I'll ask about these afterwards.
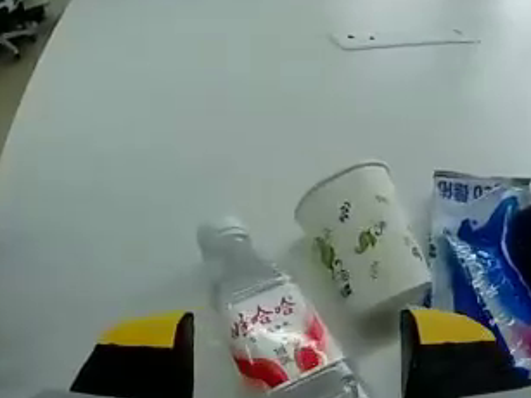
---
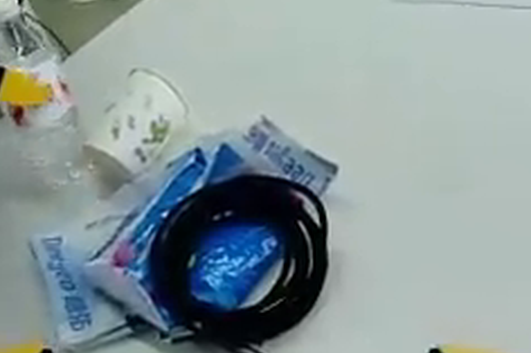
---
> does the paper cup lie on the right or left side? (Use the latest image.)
left
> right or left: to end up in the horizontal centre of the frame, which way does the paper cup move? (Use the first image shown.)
left
